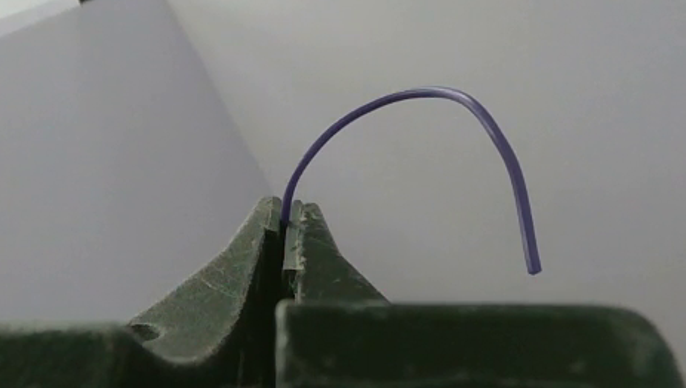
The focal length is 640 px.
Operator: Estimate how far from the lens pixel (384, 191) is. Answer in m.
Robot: approximately 0.924m
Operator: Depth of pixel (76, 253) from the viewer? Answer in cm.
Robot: approximately 85.5cm
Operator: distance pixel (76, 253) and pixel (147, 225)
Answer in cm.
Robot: approximately 11.0cm
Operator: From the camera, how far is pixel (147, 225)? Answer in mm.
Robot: approximately 931mm
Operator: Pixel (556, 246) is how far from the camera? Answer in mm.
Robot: approximately 787mm
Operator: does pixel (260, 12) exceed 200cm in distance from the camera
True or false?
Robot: false
